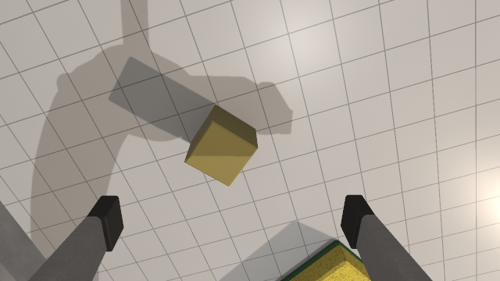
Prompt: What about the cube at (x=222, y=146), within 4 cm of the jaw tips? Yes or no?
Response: No.

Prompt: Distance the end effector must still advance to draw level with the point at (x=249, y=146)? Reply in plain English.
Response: I'd say 6.5 cm.

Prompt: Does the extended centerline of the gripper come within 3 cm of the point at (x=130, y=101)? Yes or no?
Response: No.

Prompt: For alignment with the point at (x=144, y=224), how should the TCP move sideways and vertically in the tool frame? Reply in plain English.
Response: The offset is 8.1 cm left and 8.7 cm down.

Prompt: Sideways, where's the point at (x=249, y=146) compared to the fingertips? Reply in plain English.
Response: Looks like 1.0 cm right.

